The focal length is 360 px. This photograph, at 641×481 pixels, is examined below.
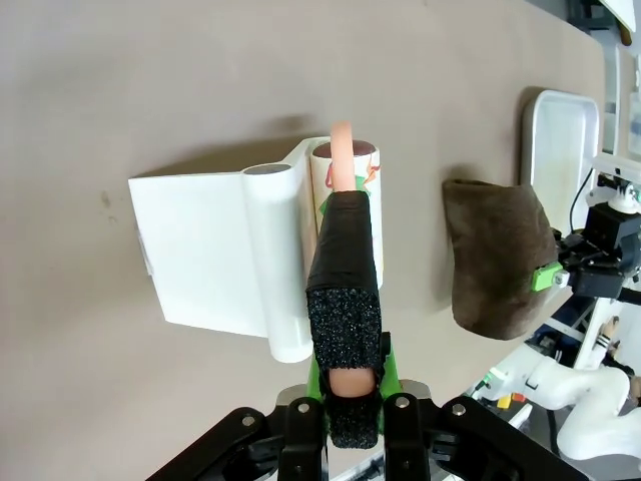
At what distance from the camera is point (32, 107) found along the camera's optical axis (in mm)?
152

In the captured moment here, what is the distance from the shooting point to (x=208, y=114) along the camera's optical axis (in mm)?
214

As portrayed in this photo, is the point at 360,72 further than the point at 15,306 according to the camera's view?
Yes

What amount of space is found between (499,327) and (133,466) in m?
0.392

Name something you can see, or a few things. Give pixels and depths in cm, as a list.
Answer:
- roll (369, 176): 19.6 cm
- handle (342, 150): 16.2 cm

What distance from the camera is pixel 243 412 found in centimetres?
9.4

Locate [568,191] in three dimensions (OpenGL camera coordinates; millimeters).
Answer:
(439, 96, -538)

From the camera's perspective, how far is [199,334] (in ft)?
0.848

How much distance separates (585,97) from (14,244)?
0.726 metres

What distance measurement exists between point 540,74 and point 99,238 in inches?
21.10

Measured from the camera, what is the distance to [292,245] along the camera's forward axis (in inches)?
6.71

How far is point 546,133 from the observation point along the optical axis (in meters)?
0.440

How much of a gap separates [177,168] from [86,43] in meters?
0.102

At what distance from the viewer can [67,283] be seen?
19.5 cm

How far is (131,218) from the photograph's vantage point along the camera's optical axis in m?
0.208

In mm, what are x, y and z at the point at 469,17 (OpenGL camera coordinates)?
(152, 235, -301)

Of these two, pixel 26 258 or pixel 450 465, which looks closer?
pixel 450 465

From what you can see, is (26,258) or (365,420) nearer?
(365,420)
